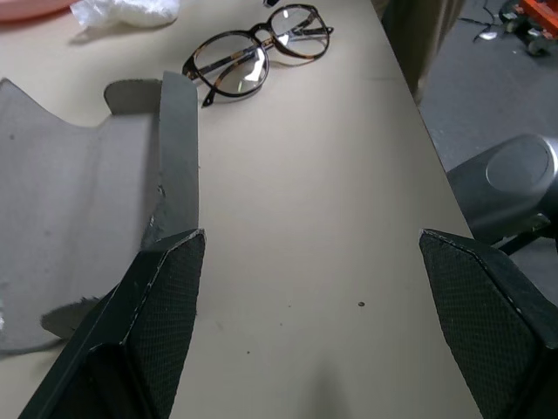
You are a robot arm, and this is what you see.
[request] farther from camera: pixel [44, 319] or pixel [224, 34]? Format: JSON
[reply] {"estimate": "pixel [224, 34]"}
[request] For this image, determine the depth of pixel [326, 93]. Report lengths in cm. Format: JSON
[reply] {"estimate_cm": 23.5}
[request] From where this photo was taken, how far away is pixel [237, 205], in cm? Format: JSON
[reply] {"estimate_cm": 18.3}
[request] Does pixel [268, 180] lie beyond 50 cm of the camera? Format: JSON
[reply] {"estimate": false}
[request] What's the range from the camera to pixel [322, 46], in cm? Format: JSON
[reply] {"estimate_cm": 27.1}
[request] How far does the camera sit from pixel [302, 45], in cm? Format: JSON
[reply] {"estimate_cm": 27.3}
